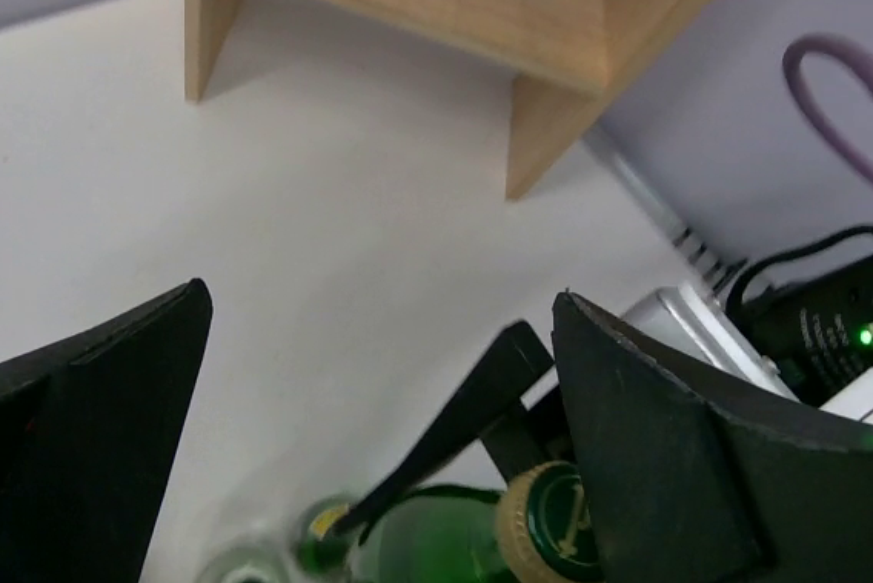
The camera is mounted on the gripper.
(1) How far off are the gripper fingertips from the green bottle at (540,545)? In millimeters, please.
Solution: 76 mm
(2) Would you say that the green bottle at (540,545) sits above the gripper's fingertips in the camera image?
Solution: no
